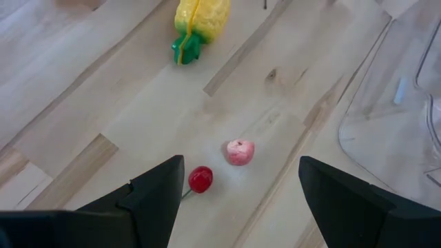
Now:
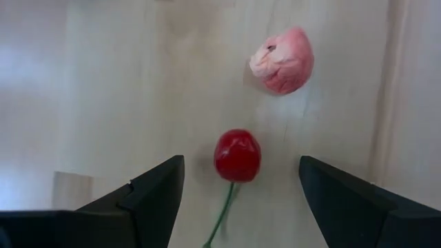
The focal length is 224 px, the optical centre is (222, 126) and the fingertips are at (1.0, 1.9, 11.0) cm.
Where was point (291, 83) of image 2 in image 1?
[238, 161]
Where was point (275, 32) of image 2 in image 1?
[244, 137]
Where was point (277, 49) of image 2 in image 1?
[241, 145]
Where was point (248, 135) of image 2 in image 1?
[210, 172]
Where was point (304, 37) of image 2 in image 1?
[253, 148]
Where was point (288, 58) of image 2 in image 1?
[243, 151]
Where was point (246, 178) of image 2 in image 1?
[200, 190]
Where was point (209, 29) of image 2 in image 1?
[218, 118]
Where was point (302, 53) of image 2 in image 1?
[249, 153]
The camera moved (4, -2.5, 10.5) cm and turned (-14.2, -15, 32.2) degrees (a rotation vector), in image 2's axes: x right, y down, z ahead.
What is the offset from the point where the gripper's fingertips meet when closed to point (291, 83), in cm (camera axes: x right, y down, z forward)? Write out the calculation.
In image 1: (238, 161)
Lens distortion: small
Without the rotation = (238, 161) rotated by (14.2, 15, -32.2) degrees = (298, 76)
Parallax in x = 298 - 291 = 7 px, too small to triangulate
Depth by eye ≈ 9.7 cm
Right of the camera = (x - centre x) × depth / focal length = (291 - 222) × 9.7 / 224 = 3.0 cm
Down from the camera = (y - centre y) × depth / focal length = (83 - 126) × 9.7 / 224 = -1.9 cm
Offset = (right, down, depth) - fingertips = (3.0, -1.9, 9.7) - (1.0, 1.9, 11.0) = (2.0, -3.8, -1.3) cm
If I closed now, would that point be between the fingertips? no
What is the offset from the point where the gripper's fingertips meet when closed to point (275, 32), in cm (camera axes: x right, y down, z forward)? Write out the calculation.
In image 1: (244, 137)
Lens distortion: small, but the shift is too small to rely on once the turn is undone
Depth by eye ≈ 11.0 cm
Right of the camera = (x - centre x) × depth / focal length = (275 - 222) × 11.0 / 224 = 2.6 cm
Down from the camera = (y - centre y) × depth / focal length = (32 - 126) × 11.0 / 224 = -4.6 cm
Offset = (right, down, depth) - fingertips = (2.6, -4.6, 11.0) - (1.0, 1.9, 11.0) = (1.6, -6.5, 0.0) cm
If I closed now, would that point be between the fingertips? no
